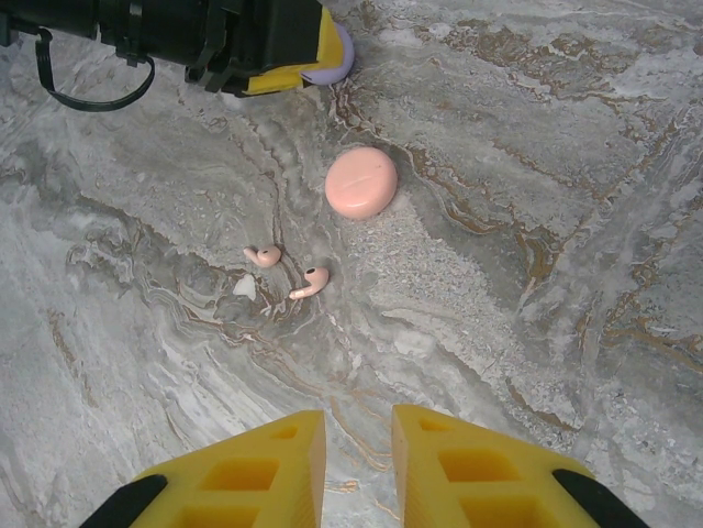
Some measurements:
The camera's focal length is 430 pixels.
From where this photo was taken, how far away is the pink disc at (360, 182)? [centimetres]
~27.6 centimetres

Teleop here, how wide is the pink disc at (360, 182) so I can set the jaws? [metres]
~0.048 metres

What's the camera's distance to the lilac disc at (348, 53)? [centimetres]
~31.4 centimetres

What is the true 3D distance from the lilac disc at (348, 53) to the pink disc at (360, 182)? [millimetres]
~110 millimetres

